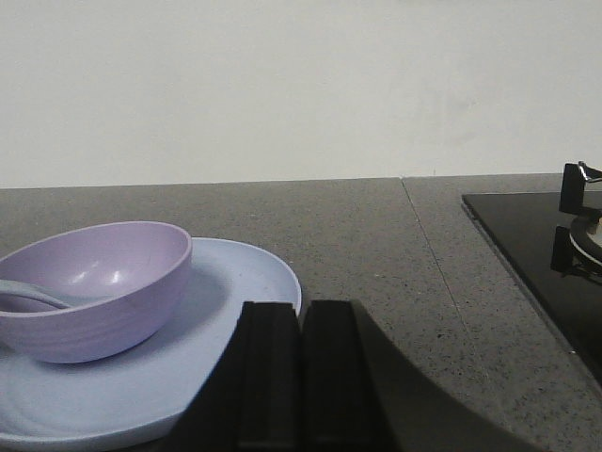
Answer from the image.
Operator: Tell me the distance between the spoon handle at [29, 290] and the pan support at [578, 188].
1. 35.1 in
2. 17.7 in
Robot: 2
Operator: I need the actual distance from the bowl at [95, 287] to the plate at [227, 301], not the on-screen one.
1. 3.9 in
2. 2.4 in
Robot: 1
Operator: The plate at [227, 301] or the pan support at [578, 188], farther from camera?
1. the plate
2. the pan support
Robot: 2
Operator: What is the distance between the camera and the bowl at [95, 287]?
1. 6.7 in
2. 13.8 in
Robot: 2
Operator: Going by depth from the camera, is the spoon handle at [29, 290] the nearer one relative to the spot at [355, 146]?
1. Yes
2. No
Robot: 1
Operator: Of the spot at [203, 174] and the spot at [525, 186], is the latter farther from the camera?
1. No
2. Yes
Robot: 1
